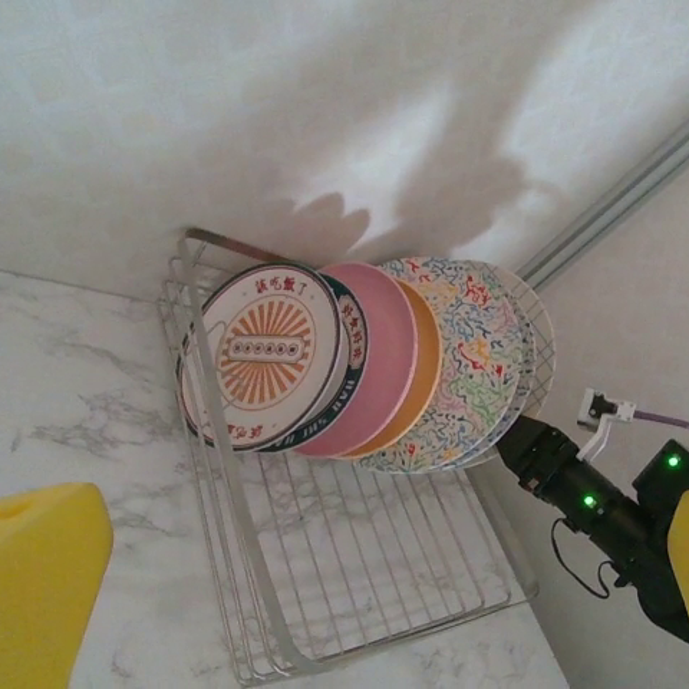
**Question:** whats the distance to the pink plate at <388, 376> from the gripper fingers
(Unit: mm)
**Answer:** 410 millimeters.

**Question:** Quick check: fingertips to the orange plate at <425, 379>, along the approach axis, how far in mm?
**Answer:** 372 millimeters.

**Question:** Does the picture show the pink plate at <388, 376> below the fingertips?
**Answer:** No.

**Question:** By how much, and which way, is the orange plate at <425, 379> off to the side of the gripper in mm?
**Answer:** Right by 31 millimeters.

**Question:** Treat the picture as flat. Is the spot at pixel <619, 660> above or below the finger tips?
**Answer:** Below.

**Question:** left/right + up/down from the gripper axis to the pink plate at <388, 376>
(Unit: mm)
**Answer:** Left by 4 millimeters; down by 204 millimeters.

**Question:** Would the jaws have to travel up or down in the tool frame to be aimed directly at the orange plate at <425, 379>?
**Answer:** Down.

